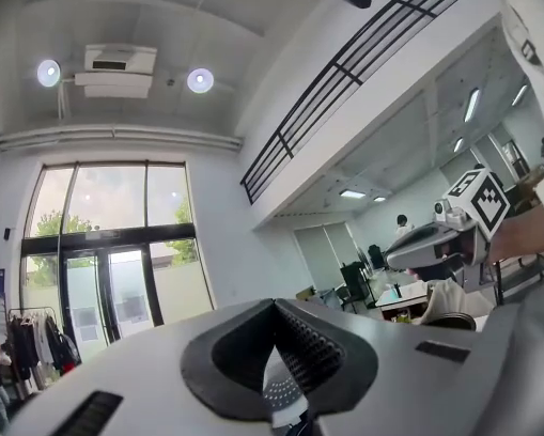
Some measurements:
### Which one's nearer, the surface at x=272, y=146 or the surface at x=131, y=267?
surface at x=131, y=267

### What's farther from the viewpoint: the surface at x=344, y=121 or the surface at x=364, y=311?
surface at x=364, y=311

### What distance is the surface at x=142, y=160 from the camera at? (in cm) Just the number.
306

